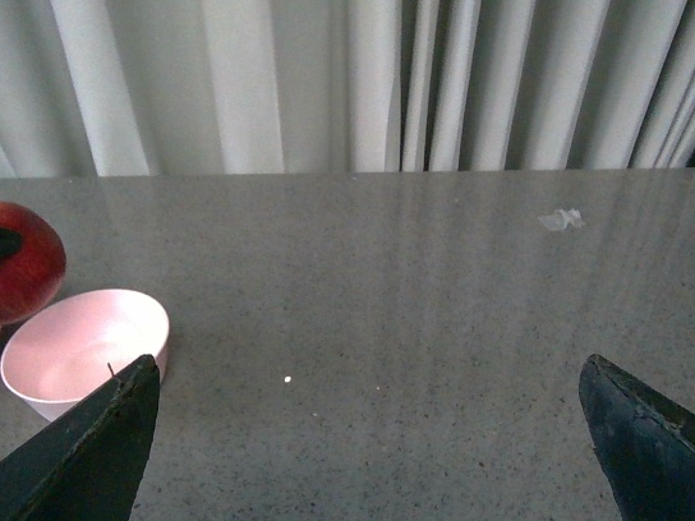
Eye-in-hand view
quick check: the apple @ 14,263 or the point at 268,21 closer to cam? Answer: The apple @ 14,263 is closer to the camera.
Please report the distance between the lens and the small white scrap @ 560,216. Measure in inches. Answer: About 25.7 inches.
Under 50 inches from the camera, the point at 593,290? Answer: Yes.
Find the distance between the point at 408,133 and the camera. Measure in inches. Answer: That's 27.6 inches.
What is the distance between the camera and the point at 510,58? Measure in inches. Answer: Estimated at 25.1 inches.
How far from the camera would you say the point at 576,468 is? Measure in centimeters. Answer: 34.9 centimeters, roughly.
